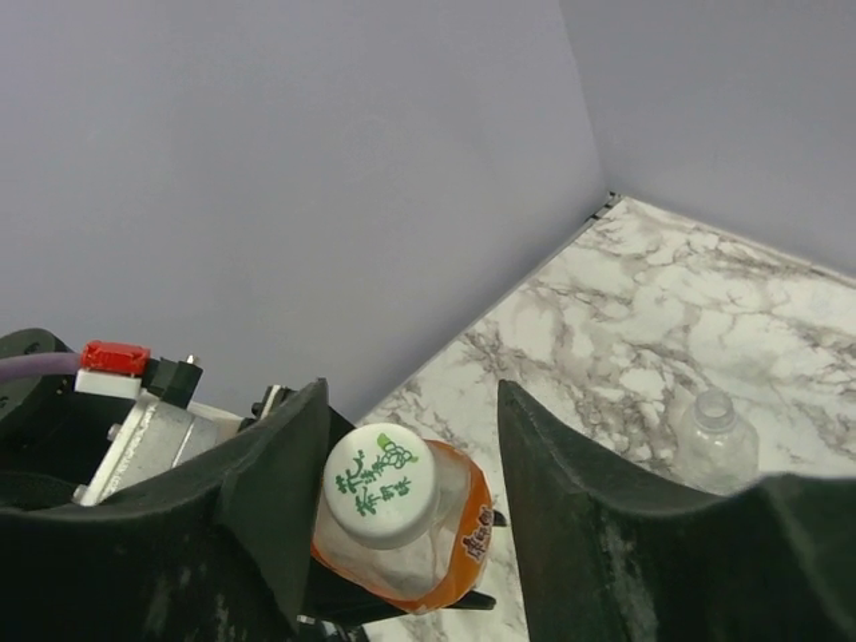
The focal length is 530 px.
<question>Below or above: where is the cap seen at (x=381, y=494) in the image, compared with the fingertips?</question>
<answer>The cap seen at (x=381, y=494) appears below the fingertips in the image.</answer>
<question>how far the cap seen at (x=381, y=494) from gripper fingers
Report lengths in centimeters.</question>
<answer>Looks like 3cm.</answer>
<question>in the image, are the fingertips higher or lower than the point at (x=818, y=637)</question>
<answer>The fingertips are higher in the image.</answer>
